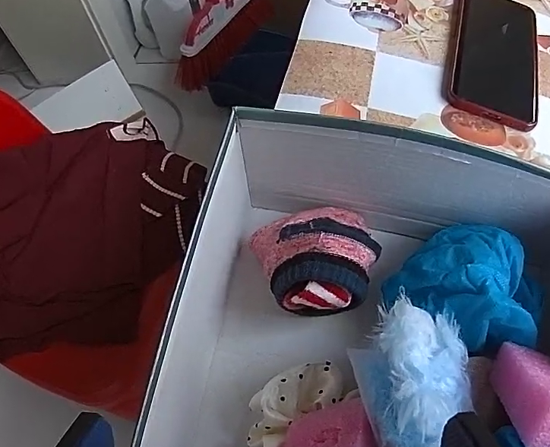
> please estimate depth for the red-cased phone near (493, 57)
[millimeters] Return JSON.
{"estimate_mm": 345}
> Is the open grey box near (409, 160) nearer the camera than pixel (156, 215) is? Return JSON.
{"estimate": true}
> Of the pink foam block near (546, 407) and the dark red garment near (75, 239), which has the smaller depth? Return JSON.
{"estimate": "pink foam block"}
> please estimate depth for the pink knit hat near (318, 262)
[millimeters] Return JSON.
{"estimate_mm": 227}
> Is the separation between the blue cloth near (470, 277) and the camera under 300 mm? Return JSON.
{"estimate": true}
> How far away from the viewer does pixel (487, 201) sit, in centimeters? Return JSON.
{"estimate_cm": 23.4}
